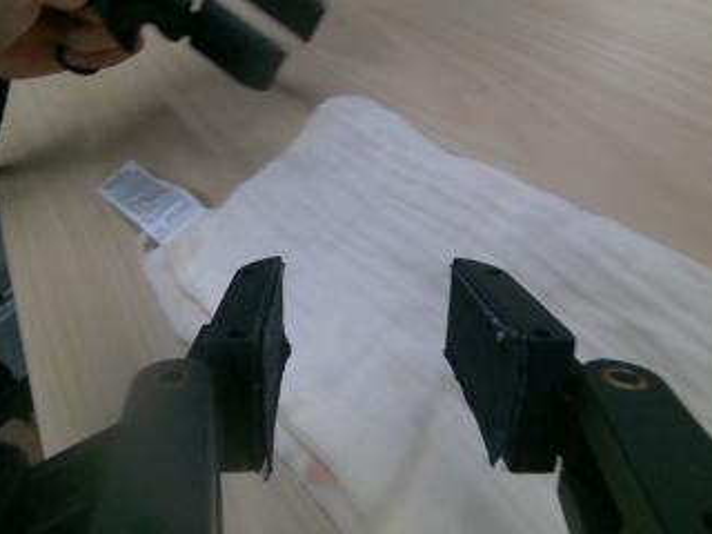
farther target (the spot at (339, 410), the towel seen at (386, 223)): the towel seen at (386, 223)
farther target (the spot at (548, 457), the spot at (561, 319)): the spot at (561, 319)
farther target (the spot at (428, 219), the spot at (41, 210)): the spot at (41, 210)
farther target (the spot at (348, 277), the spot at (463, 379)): the spot at (348, 277)
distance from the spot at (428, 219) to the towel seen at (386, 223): 2 centimeters
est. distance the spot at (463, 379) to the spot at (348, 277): 11 centimeters
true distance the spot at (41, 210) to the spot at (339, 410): 24 centimeters
